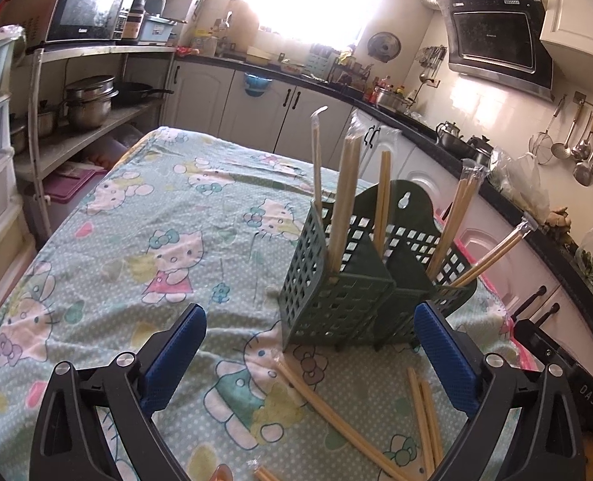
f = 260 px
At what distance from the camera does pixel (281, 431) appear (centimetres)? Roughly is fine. Looks like 16 cm.
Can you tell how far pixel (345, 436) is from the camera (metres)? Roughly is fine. Roughly 0.17 m.
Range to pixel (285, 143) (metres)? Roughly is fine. That's 1.69 m.
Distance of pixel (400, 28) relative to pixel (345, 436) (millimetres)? Around 2620 mm.
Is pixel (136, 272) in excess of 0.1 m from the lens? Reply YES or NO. YES
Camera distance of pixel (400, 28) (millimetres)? It's about 1550 mm away.
